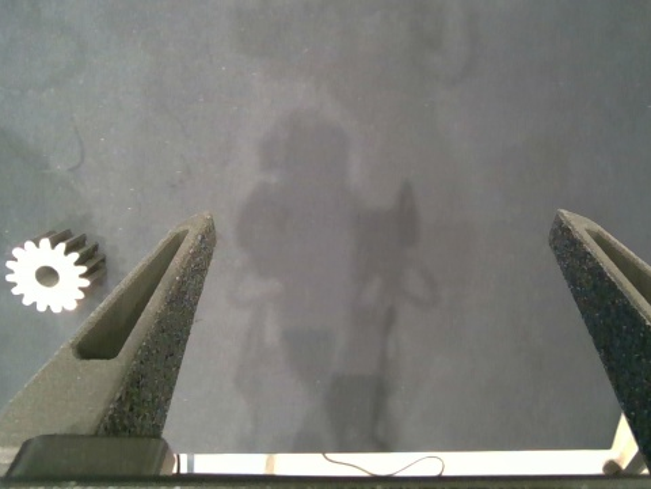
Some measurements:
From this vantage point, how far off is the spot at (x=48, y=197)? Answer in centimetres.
31.0 cm
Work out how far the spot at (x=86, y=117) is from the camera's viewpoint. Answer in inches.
11.7 in
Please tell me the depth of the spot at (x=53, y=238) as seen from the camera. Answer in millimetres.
297 mm
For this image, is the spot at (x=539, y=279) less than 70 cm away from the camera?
Yes
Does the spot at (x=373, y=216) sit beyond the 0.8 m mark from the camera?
No
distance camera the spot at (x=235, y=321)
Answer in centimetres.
34.4 cm
